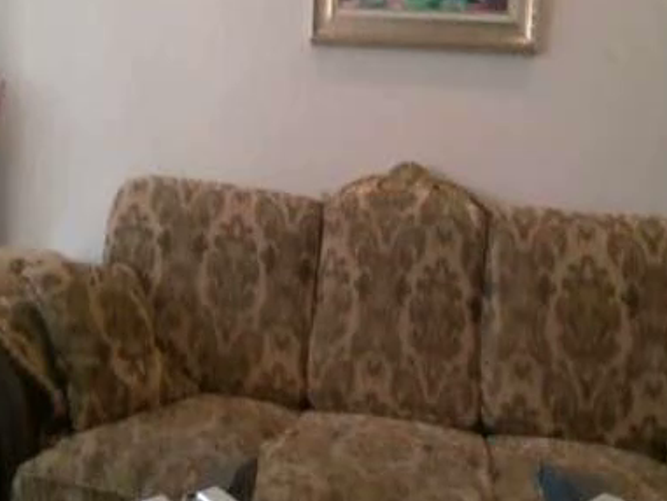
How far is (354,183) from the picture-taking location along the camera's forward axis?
6.417 ft

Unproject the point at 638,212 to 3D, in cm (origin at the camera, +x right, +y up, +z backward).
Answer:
(104.3, 9.7, -189.7)

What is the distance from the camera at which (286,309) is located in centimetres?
182.6

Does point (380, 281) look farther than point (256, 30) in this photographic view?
No

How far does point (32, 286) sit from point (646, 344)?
1702mm

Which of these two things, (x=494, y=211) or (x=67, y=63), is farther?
(x=67, y=63)

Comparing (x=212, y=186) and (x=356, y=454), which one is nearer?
(x=356, y=454)

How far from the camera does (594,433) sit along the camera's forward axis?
1572 mm

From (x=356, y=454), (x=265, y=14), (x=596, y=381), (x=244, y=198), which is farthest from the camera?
(x=265, y=14)

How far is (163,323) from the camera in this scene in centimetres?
187.7

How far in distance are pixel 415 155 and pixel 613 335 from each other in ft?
2.685

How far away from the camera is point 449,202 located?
1800 millimetres

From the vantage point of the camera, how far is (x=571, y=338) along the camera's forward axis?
1.613m

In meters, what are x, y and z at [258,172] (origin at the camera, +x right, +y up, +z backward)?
(-0.280, 0.218, -2.170)

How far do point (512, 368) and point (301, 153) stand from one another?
3.181 feet

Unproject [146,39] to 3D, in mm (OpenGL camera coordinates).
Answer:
(-721, 610, -2264)

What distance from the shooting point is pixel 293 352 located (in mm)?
1801

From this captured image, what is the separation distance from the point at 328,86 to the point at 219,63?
0.427m

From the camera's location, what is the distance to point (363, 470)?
128.2 centimetres

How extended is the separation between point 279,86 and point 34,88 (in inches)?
40.37

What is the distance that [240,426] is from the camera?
1.554 meters

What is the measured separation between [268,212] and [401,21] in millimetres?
715

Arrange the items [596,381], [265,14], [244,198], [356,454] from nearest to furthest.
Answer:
[356,454]
[596,381]
[244,198]
[265,14]
